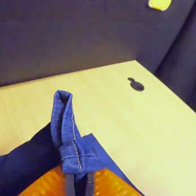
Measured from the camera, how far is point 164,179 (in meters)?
0.407

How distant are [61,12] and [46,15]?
3.2 centimetres

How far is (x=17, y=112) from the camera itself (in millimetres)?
434

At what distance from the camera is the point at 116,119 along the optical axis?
492 millimetres

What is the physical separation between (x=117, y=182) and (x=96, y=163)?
2.5 cm

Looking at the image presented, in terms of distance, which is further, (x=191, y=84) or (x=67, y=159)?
(x=191, y=84)

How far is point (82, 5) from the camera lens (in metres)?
0.310

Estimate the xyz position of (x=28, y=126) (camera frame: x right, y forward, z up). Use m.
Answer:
(-0.175, 0.425, -0.084)

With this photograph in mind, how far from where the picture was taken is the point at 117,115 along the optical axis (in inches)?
19.84

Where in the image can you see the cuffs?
[68, 130]

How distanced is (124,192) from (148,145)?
394mm

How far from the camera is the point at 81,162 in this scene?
0.412ft

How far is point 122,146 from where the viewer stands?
0.439 m

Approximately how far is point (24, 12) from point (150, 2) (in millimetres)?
343

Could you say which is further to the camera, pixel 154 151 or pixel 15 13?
pixel 154 151

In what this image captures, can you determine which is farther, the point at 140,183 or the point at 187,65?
the point at 187,65

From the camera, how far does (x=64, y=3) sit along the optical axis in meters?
0.283

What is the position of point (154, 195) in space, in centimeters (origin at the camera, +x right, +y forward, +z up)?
(14.5, 37.0, -27.5)
